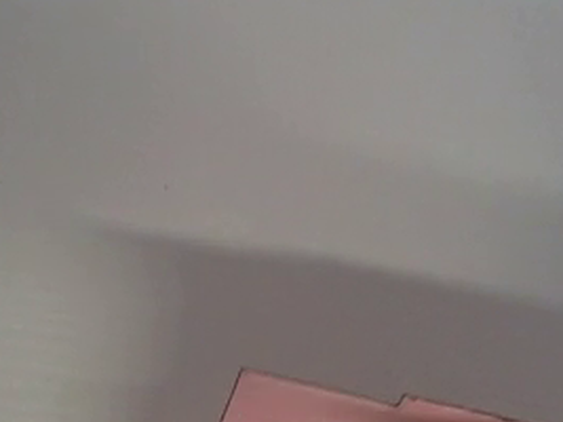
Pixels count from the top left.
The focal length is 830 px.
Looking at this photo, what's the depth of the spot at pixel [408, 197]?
about 27.2cm
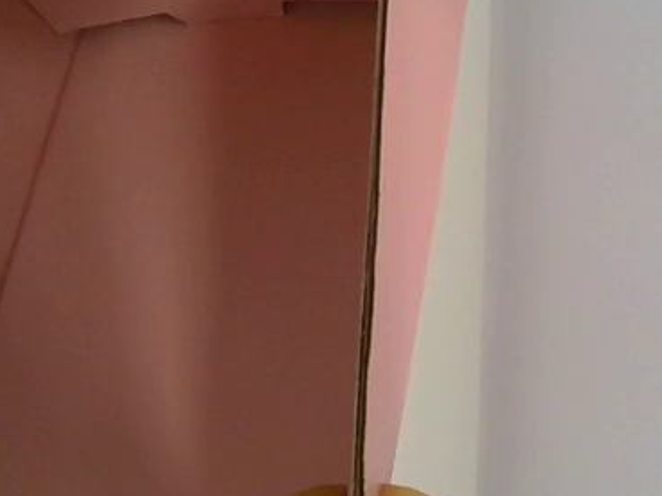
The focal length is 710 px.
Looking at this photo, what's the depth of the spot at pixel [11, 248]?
about 17.2cm
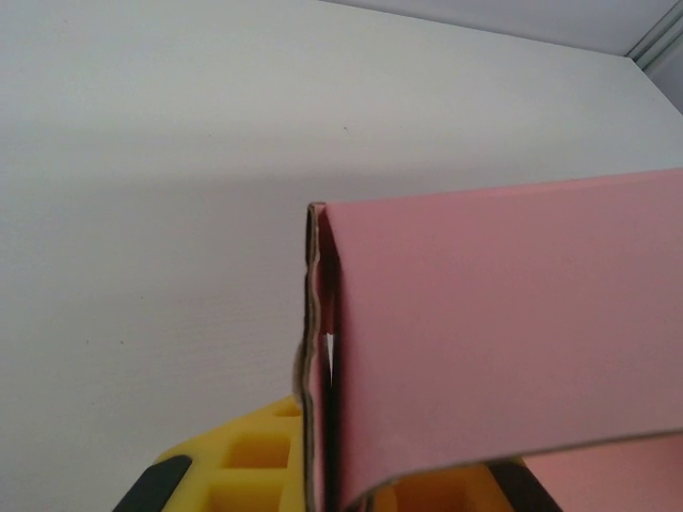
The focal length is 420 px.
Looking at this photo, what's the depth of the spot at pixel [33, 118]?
about 22.8cm
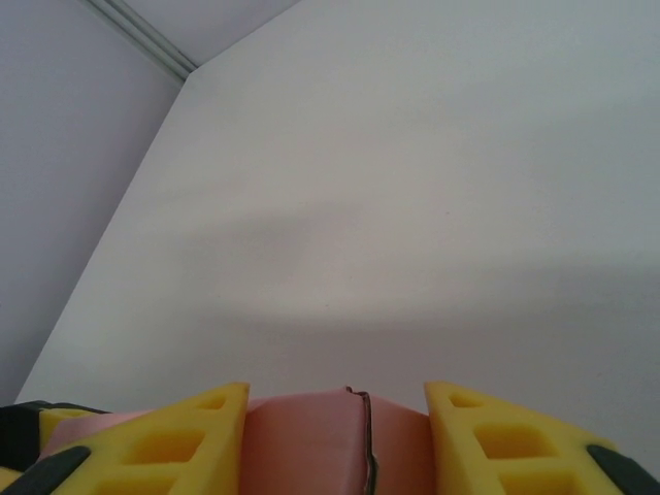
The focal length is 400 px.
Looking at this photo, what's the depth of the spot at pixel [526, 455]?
about 6.4cm
